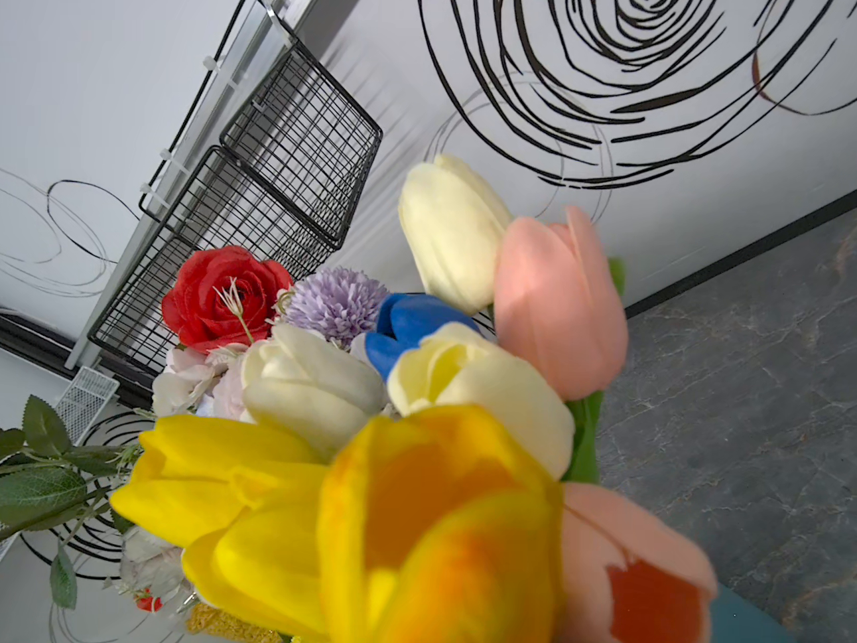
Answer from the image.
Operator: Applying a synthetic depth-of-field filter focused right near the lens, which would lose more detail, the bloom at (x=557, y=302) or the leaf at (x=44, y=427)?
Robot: The leaf.
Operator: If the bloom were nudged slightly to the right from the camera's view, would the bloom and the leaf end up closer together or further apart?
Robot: Further apart.
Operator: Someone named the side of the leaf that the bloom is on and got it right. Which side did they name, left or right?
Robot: Right.
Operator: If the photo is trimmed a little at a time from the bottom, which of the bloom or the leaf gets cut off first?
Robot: The leaf.
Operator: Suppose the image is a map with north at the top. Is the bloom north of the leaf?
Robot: Yes.
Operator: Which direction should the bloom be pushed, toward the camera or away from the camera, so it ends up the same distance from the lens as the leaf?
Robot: Away from the camera.
